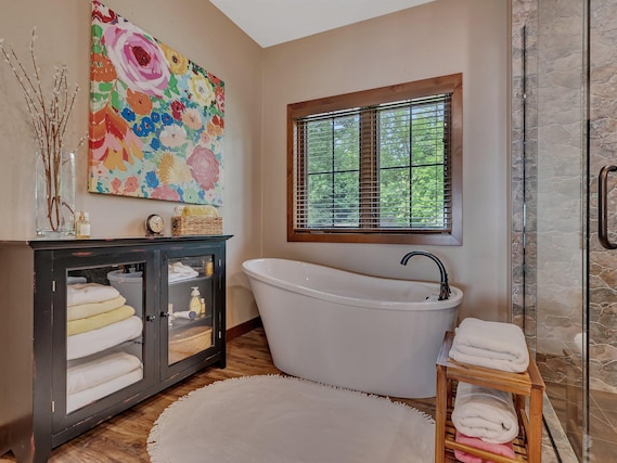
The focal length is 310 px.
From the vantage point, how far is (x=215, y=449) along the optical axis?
1.31 m

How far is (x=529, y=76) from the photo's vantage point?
1842mm

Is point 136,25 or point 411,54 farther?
point 411,54

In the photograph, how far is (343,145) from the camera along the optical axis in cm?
273

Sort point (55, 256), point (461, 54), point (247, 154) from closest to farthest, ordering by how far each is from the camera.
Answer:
point (55, 256), point (461, 54), point (247, 154)

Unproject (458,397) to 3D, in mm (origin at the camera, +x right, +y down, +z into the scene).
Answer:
(549, 607, 1126)

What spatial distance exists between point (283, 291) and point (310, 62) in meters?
2.11

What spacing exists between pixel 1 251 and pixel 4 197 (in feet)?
0.76

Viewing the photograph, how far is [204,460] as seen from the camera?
125 centimetres

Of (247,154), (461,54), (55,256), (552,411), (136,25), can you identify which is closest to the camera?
(55,256)

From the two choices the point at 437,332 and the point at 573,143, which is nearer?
the point at 573,143

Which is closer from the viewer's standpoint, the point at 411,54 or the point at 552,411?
the point at 552,411

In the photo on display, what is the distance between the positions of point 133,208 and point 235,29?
1829mm

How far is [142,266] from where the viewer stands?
63.2 inches

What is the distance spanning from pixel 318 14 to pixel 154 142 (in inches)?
66.0

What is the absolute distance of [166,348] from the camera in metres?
1.72

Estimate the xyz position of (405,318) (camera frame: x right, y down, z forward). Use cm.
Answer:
(50, 45, 161)

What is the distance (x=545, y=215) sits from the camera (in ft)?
5.36

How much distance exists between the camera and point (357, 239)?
260 cm

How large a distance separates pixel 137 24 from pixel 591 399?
3021mm

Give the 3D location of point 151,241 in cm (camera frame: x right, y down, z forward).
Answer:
(-80, 5, 163)

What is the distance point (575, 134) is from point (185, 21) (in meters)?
2.45

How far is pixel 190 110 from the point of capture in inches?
87.3
